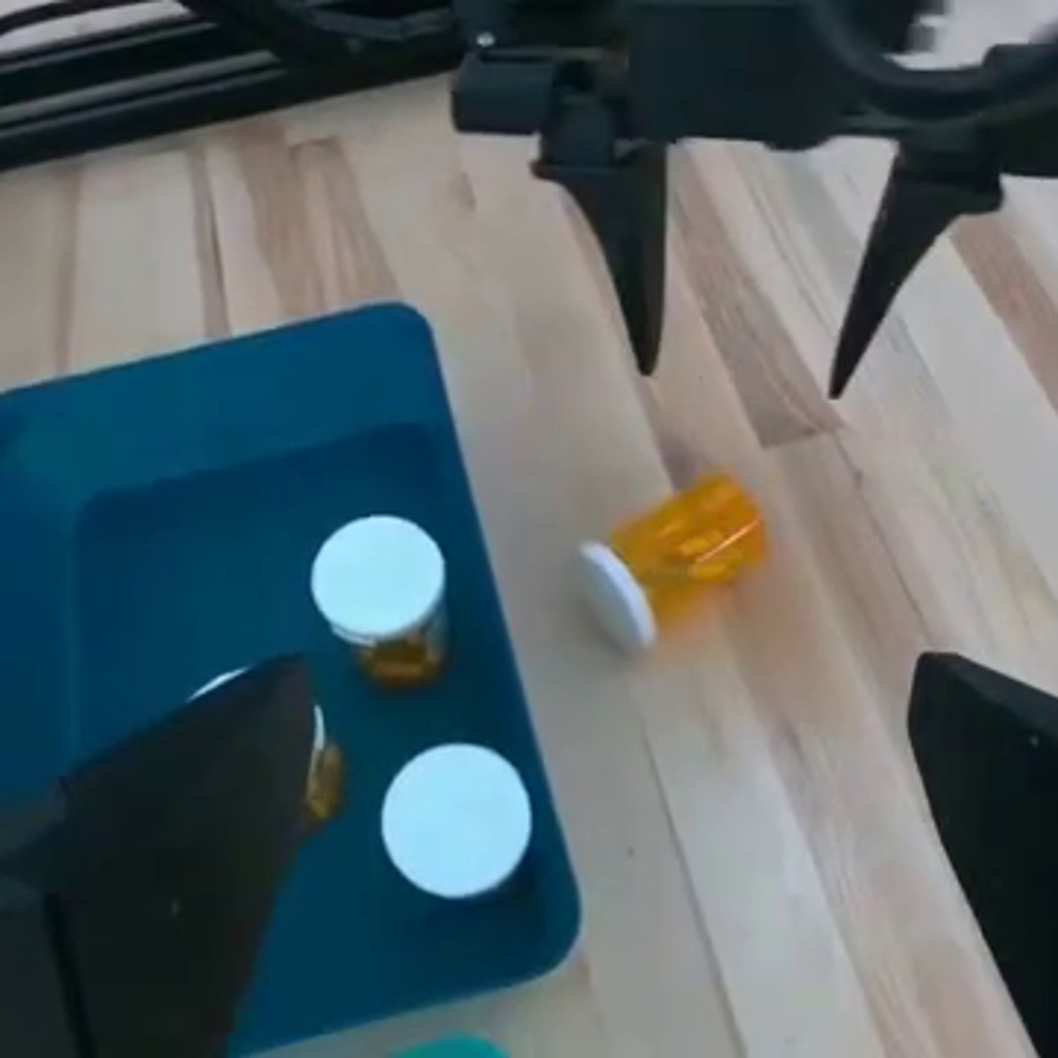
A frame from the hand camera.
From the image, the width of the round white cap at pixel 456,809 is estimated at 2 inches.
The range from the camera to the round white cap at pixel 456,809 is 11 inches.
